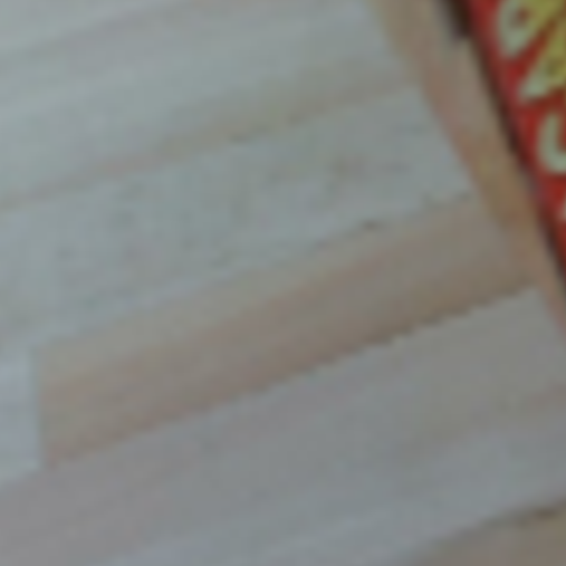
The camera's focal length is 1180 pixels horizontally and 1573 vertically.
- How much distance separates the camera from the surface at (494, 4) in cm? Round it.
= 17
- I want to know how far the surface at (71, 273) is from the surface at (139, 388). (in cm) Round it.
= 4
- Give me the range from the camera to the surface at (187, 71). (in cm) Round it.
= 34
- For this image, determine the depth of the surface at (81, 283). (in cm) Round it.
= 35
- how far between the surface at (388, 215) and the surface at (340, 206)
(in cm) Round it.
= 2
